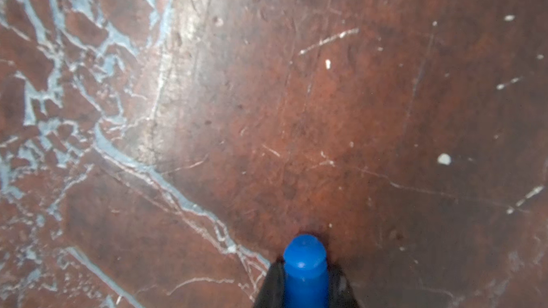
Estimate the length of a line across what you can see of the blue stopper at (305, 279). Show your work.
Physical size: about 1.4 cm
Opposite edges: (285, 280), (327, 279)
Apparent size = sqrt((327 - 285)^2 + (280 - 279)^2) = 42 px
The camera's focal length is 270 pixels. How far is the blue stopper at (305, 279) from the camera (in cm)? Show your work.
Distance = focal length * physical size / apparent size = 270 * 1.4 / 42 = 9.0 cm
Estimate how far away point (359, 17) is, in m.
0.08
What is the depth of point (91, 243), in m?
0.09
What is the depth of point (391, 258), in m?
0.10
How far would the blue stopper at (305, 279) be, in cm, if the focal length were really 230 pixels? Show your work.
Distance = focal length * physical size / apparent size = 230 * 1.4 / 42 = 7.7 cm
